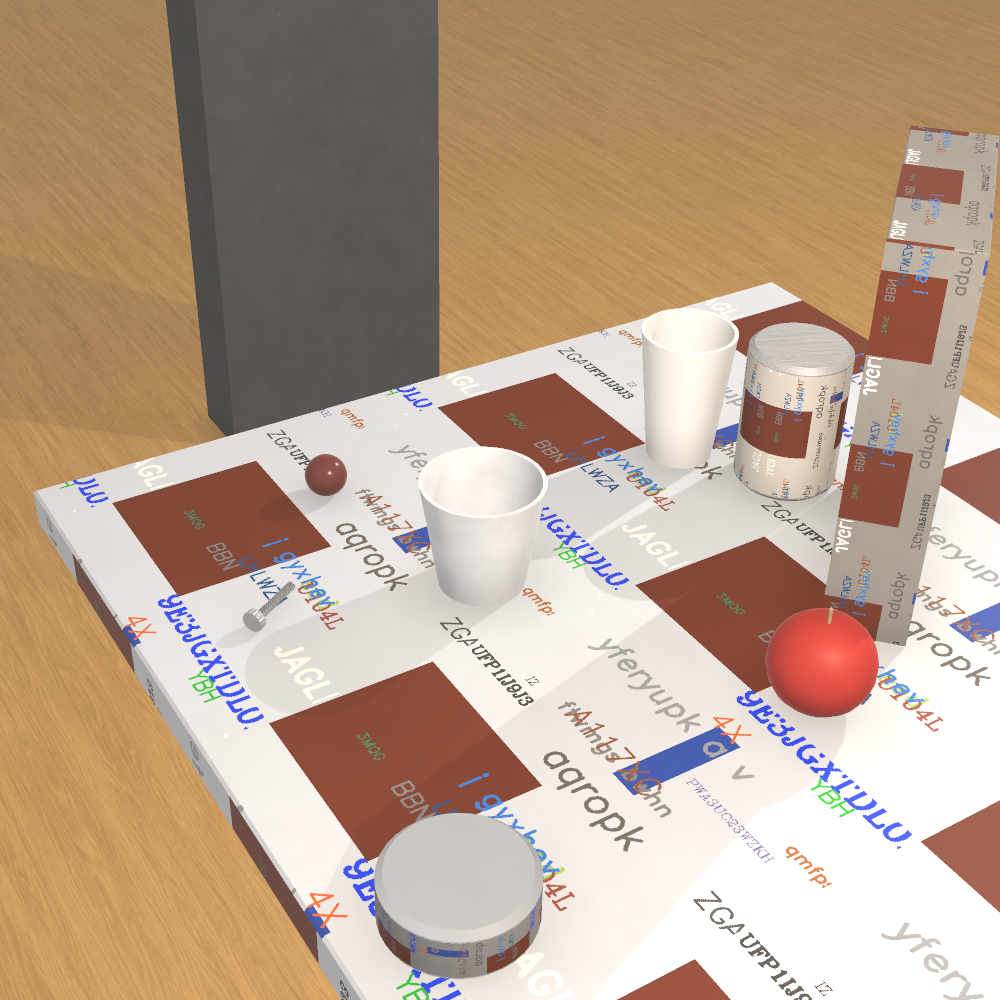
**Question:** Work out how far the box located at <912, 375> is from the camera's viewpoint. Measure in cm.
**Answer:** 87.3cm.

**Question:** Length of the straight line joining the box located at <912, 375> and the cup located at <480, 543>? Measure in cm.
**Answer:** 28.0cm.

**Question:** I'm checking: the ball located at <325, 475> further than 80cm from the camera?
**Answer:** Yes.

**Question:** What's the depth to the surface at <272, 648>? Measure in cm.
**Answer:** 96.3cm.

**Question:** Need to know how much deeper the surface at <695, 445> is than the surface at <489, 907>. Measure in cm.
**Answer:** 38.1cm.

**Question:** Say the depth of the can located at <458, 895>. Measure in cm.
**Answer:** 75.5cm.

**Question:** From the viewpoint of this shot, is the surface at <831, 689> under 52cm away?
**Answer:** No.

